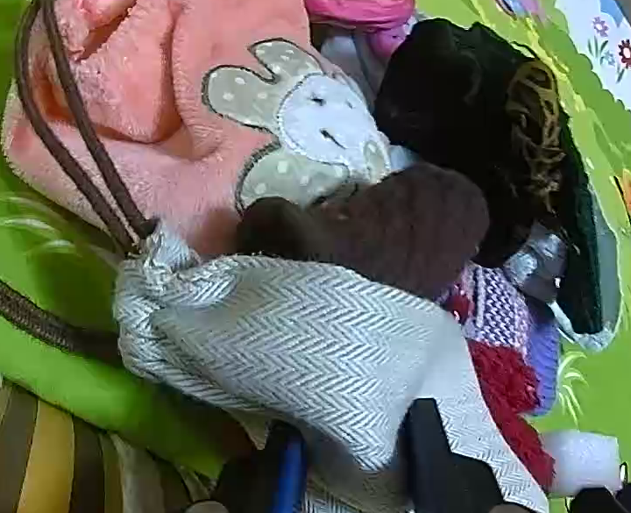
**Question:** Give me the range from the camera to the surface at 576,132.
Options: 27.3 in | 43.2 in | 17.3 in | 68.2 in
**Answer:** 17.3 in

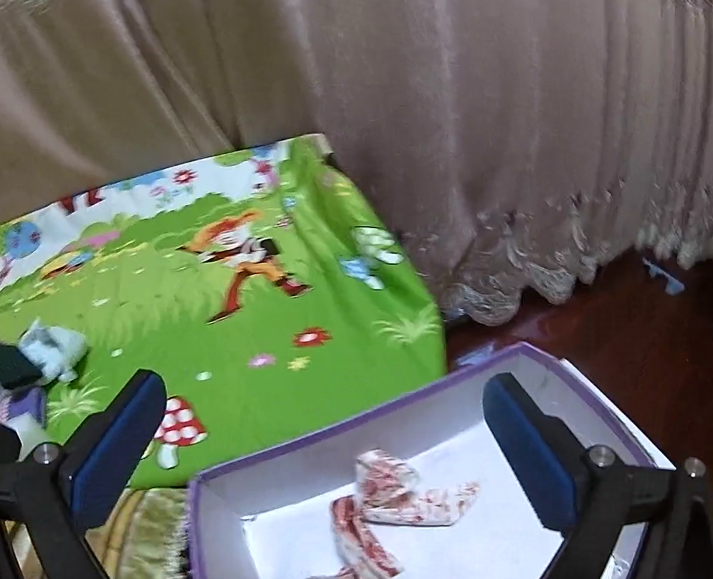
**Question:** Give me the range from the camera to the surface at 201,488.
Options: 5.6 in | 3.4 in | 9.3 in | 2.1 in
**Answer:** 9.3 in

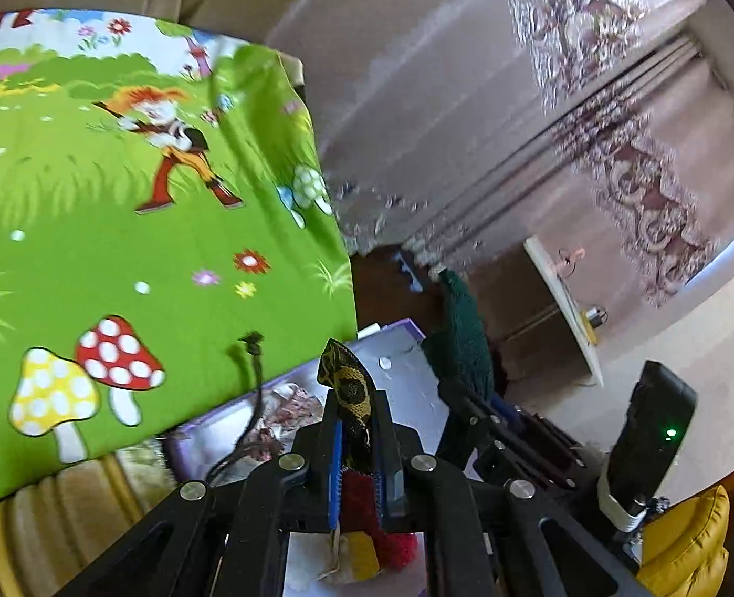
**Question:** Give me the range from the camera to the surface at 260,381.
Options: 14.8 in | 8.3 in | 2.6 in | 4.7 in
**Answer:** 8.3 in

